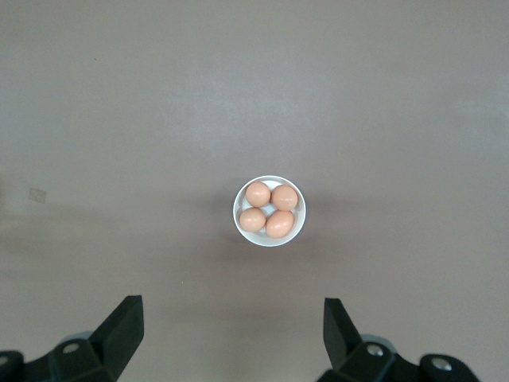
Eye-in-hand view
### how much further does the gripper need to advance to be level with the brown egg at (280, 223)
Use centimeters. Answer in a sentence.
For the fingertips to be even with the brown egg at (280, 223), the arm must advance 33.5 cm.

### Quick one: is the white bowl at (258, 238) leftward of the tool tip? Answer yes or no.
no

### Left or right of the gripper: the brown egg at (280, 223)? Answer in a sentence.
Aligning the TCP with the brown egg at (280, 223) requires a shift to the right.

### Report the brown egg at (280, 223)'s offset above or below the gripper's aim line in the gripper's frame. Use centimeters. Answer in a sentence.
In the gripper frame, the vertical correction needed to align with the brown egg at (280, 223) is 2.9 cm down.

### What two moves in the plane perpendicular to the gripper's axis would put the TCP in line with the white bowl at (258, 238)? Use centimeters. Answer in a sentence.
The alignment correction needed for the white bowl at (258, 238) in the tool frame is 1.8 cm to the right and 5.8 cm down.

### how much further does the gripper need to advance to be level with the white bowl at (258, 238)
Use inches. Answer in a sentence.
Along where the gripper points, the separation between its tips and the white bowl at (258, 238) is 13.7 in.

